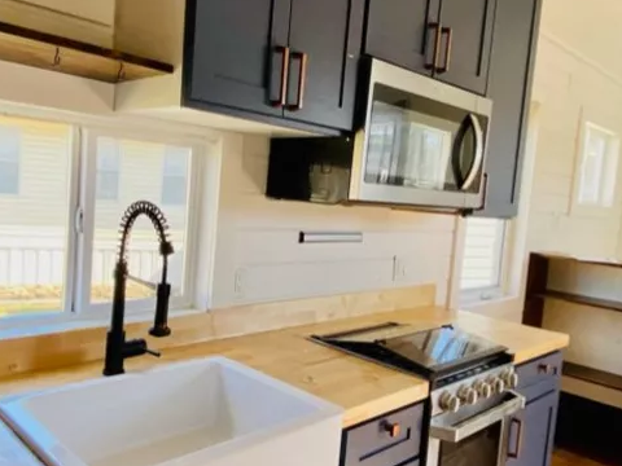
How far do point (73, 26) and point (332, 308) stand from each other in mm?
1351

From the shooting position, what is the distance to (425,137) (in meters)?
1.96

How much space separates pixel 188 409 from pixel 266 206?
0.75m

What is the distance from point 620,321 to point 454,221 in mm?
1347

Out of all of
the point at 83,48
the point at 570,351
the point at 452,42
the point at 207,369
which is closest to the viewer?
the point at 83,48

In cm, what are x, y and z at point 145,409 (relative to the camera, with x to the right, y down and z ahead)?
(-44, 48, 158)

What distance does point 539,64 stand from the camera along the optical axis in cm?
327

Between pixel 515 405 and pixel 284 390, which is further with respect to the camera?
pixel 515 405

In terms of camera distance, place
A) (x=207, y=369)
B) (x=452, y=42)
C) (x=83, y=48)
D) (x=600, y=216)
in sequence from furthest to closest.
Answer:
(x=600, y=216)
(x=452, y=42)
(x=207, y=369)
(x=83, y=48)

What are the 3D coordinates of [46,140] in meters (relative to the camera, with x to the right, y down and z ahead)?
(-0.74, -0.26, 1.72)

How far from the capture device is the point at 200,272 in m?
1.97

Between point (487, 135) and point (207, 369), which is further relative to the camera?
point (487, 135)

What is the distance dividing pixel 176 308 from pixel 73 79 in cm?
78

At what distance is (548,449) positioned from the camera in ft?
7.64

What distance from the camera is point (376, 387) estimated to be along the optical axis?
61.9 inches

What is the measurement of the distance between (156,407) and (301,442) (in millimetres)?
524

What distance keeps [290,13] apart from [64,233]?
0.93m

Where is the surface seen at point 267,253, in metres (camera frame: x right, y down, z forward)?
(-0.15, 0.07, 2.09)

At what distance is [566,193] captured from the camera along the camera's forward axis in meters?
3.84

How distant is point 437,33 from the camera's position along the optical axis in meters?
1.95

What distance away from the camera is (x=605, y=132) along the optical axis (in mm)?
4389

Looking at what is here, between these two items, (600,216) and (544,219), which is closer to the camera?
(544,219)

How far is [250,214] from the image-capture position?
203 centimetres
